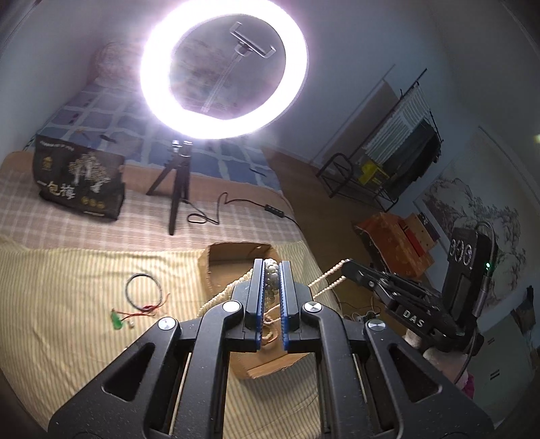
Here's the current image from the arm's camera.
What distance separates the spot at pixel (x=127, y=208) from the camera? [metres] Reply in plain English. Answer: Roughly 0.389m.
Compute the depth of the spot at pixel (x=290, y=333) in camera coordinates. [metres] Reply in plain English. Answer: About 0.068m from the camera.
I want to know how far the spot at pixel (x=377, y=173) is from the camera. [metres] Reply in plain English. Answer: 2.100m from the camera.
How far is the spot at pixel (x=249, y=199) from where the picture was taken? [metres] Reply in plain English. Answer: Somewhere near 0.668m.
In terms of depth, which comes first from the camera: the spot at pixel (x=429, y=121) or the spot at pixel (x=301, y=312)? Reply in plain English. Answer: The spot at pixel (x=301, y=312) is closest.
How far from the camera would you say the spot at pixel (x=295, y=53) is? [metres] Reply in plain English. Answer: I'd estimate 0.257m.
